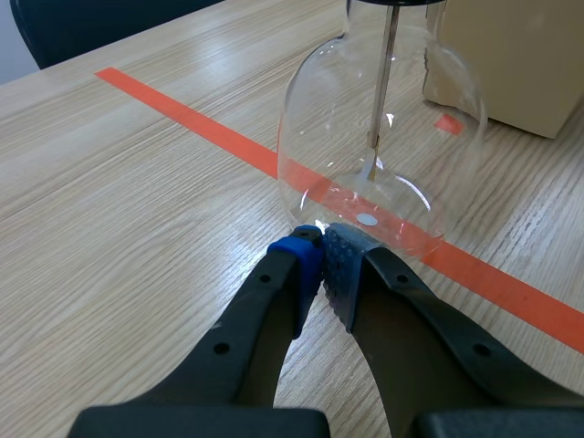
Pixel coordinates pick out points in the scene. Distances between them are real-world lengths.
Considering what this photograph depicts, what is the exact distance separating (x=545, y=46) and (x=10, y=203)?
0.353 m

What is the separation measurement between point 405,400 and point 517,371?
0.118 feet

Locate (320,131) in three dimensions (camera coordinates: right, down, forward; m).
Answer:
(0.011, -0.039, 0.148)

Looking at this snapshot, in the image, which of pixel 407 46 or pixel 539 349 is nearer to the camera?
pixel 407 46

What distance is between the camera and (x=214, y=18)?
45.2cm

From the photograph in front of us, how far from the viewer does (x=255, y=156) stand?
25.1 centimetres

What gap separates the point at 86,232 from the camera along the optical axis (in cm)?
21.3

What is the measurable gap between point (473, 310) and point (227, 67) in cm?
30.8

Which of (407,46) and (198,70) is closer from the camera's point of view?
(407,46)

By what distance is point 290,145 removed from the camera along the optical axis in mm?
154

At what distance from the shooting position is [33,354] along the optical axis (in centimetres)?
16.3

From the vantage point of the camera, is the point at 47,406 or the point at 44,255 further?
the point at 44,255

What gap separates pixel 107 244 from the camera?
0.206 meters

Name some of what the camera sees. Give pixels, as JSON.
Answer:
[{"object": "flask", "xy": [379, 155]}]

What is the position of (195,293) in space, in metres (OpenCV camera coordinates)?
(-0.049, 0.034, 0.179)

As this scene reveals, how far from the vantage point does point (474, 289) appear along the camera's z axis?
0.558ft

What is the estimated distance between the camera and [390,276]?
0.351ft

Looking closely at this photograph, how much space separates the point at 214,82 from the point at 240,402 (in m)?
0.318
